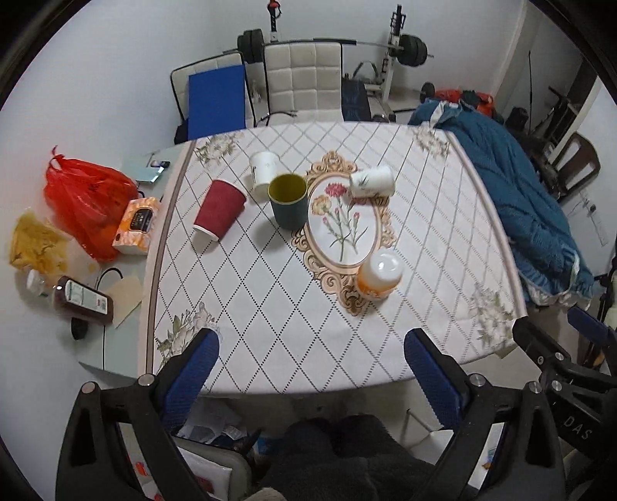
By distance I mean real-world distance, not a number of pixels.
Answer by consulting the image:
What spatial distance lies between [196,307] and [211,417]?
0.689 metres

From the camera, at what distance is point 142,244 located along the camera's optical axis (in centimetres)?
41.9

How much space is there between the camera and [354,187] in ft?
1.586

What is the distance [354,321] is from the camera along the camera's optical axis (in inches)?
16.08

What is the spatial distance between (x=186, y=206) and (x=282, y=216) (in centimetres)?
26.5

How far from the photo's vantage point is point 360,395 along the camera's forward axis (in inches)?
37.84

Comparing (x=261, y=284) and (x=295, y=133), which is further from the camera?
(x=295, y=133)

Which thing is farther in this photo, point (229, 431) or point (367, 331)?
point (229, 431)

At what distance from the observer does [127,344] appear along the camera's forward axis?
1.178 feet

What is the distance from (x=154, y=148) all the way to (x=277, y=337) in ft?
3.434

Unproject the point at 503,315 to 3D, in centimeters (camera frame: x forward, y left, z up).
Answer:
(40.6, -45.7, -14.2)

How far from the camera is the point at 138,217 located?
17.02 inches

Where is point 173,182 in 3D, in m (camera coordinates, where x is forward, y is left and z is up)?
(0.526, 0.375, 0.198)

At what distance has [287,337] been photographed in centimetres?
39.1

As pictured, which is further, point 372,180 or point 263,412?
point 263,412

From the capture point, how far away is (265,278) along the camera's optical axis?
43.4cm

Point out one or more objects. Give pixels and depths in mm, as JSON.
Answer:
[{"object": "cup", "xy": [380, 276], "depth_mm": 354}]

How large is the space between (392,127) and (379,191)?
1.110 ft
